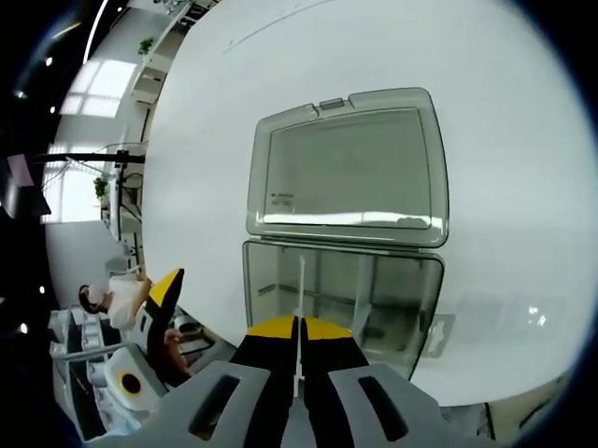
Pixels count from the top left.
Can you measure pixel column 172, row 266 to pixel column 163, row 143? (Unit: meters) Pixel column 172, row 266 and pixel column 163, row 143 sit about 0.331m from each other.
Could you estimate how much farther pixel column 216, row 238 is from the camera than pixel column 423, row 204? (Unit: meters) The range offset of pixel column 216, row 238 beyond pixel column 423, row 204 is 0.161m.
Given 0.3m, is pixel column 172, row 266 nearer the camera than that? nope
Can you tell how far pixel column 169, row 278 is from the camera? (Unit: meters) The distance between the lens and pixel column 169, row 278 is 0.150m.
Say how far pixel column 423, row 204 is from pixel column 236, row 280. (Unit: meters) The vector from pixel column 423, row 204 to pixel column 236, row 280 has a length of 0.237m.
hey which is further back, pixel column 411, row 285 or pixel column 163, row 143 Ranking pixel column 411, row 285 and pixel column 163, row 143 by depth, the farther comes out as pixel column 163, row 143.
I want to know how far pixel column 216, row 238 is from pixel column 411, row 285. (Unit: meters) Taking depth into account, pixel column 216, row 238 and pixel column 411, row 285 are 0.255m apart.
